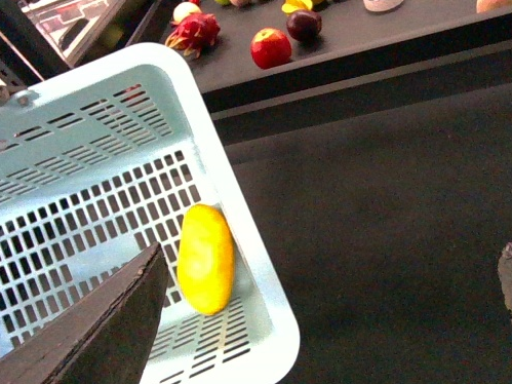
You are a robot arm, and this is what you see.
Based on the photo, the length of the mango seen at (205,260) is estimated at 12 cm.
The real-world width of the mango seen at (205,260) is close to 6 cm.
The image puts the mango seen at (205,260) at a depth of 43 cm.
